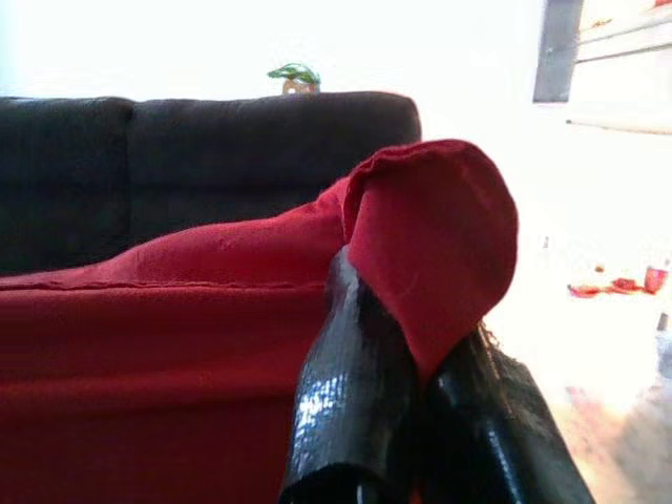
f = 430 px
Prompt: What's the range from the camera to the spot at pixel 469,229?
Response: About 2.5 inches

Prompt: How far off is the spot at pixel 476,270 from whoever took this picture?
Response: About 2.5 inches

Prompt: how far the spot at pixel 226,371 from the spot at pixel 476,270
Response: About 2.4 inches

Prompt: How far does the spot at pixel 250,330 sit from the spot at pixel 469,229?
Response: About 2.3 inches

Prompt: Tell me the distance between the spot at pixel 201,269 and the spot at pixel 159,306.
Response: About 0.7 inches

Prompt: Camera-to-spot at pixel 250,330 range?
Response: About 3.9 inches

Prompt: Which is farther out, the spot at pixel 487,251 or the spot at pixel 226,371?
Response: The spot at pixel 226,371

